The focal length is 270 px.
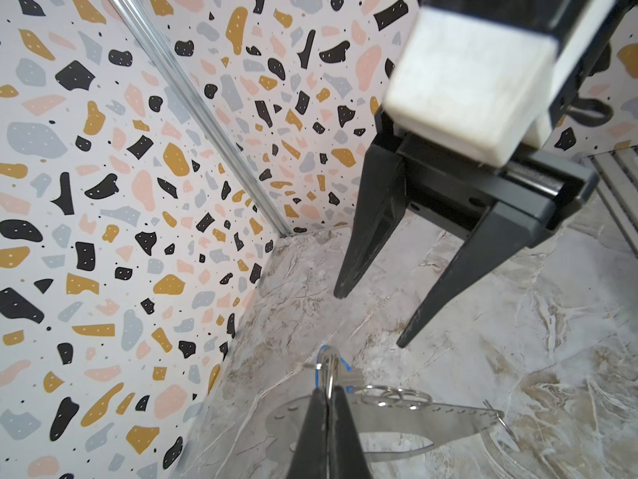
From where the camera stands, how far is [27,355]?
36.7 cm

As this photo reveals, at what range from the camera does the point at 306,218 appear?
83.0 centimetres

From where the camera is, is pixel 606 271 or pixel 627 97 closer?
pixel 606 271

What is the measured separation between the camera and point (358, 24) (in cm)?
48.3

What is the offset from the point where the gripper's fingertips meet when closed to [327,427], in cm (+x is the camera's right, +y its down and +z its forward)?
(0.1, -0.6, -1.9)

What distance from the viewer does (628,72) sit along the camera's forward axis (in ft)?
1.402

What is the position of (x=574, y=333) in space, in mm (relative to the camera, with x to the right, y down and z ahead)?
(344, 119, 347)

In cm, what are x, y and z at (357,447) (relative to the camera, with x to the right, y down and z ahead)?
(1.0, 4.9, 6.5)

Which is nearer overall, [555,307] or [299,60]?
[555,307]

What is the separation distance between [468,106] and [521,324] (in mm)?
435

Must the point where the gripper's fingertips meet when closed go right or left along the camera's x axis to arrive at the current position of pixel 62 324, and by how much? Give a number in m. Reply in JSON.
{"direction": "left", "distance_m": 0.383}

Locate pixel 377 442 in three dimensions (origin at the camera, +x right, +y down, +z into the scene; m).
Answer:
(0.083, 0.268, 0.364)

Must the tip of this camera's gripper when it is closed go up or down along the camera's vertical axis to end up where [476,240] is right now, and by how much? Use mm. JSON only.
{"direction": "up", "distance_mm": 54}

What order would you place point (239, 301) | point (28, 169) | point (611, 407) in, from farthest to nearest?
point (239, 301)
point (28, 169)
point (611, 407)

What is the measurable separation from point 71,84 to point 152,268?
310 mm

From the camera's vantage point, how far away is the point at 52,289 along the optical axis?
0.400m

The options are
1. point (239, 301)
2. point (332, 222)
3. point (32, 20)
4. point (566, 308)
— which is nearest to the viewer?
point (566, 308)

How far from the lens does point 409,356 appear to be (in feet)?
1.390

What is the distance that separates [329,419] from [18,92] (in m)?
0.602

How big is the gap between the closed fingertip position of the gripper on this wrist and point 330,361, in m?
0.015

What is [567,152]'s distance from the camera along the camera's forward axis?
526 mm

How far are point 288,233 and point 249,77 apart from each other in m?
0.417

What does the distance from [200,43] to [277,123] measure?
0.656ft

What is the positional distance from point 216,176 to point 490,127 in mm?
698

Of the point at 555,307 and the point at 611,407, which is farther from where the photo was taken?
the point at 555,307

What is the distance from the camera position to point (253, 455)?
0.429 m

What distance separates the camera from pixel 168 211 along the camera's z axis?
22.42 inches
